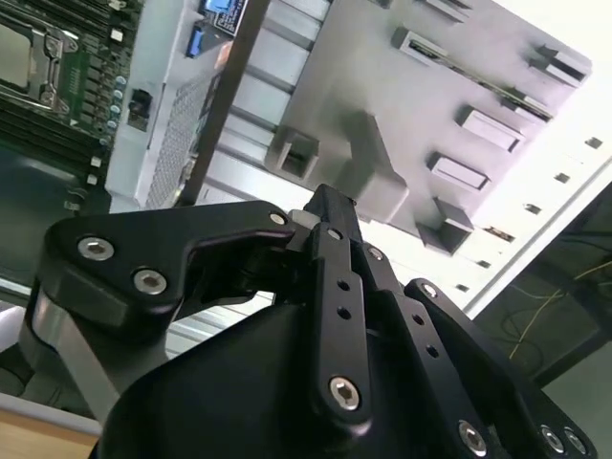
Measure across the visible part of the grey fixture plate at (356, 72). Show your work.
Physical size ≈ 22.0 cm
Edges: (310, 55), (529, 151)
Size in pixels = √((529 − 310)² + (151 − 55)²) = 239 px
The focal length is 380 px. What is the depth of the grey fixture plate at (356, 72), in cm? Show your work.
Distance = focal length × physical size / size in pixels = 380 × 22.0 / 239 = 35.0 cm
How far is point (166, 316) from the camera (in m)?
0.072
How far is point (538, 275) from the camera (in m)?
1.401
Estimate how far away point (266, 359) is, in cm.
7.4
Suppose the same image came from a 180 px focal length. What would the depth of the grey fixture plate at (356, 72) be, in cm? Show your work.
Distance = focal length × physical size / size in pixels = 180 × 22.0 / 239 = 16.6 cm
